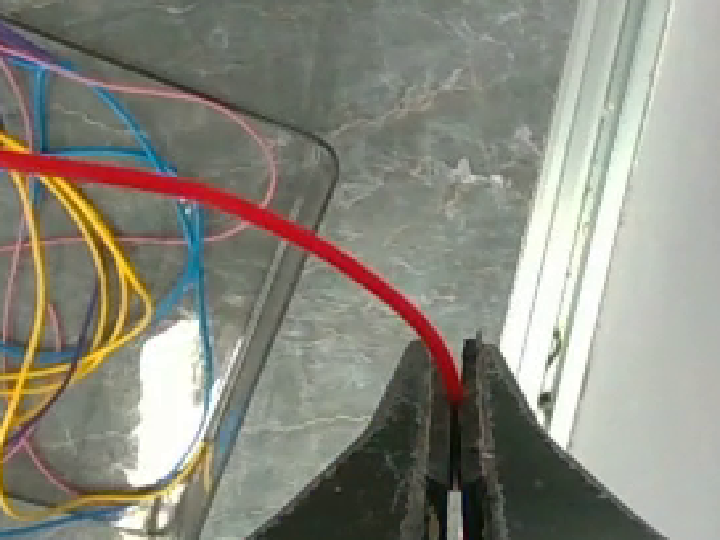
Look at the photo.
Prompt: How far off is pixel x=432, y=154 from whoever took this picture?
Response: Around 36.9 cm.

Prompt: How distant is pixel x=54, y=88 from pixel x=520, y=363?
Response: roughly 19.3 cm

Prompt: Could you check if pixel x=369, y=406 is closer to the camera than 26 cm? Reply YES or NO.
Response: NO.

